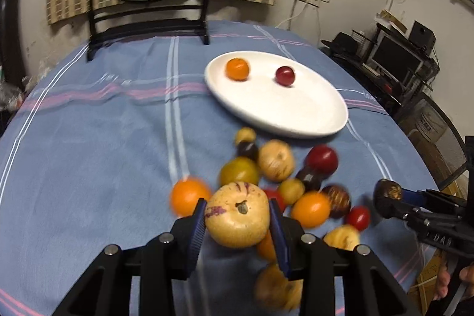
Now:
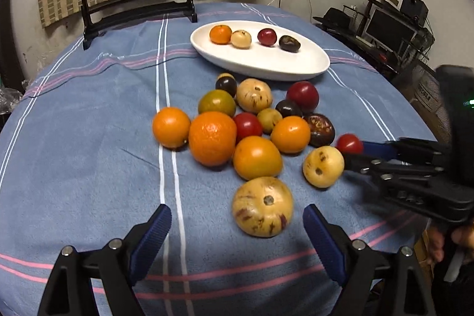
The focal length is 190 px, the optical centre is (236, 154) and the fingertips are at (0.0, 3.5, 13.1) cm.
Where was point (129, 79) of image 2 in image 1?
[136, 117]
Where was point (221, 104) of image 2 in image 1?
[245, 178]
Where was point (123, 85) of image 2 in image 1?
[130, 126]
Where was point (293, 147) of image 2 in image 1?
[313, 225]
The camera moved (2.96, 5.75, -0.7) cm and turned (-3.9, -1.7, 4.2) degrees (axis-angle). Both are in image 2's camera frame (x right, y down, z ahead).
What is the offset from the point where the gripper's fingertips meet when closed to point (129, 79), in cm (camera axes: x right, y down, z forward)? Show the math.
Same point in image 1: (136, 117)
Lens distortion: too large to triangulate
Estimated depth ≈ 22.5 cm
Right of the camera ≈ -15.3 cm
Down from the camera ≈ -10.8 cm
From the fingertips = (right, down, depth) − fingertips = (-15.3, -10.8, 22.5) − (0.0, 3.5, 13.1) = (-15.3, -14.3, 9.4) cm
Between the fingers? no
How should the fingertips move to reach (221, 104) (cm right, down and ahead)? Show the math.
Same point in image 1: (245, 178)
Lens distortion: small
Without the rotation = (245, 178) rotated by (3.9, 1.7, -4.2) degrees = (252, 164)
Disparity in y = 164 − 104 = 60 px
Pixels from centre = 164 − 154 = 10 px
Depth = (focal length × move down − pixels from centre × move ahead) ÷ disparity = (190 × 5.75 − 10 × (-0.7)) ÷ 60 = (1092.5 − (-7)) ÷ 60 = 1099.5 ÷ 60 = 18.3 cm
Right of the camera = (x − centre x) × depth ÷ focal length = (221 − 236) × 18.3 ÷ 190 = -1.4 cm
Down from the camera = (y − centre y) × depth ÷ focal length = (104 − 154) × 18.3 ÷ 190 = -4.8 cm
From the fingertips = (right, down, depth) − fingertips = (-1.4, -4.8, 18.3) − (0.0, 3.5, 13.1) = (-1.4, -8.3, 5.2) cm
Between the fingers? no
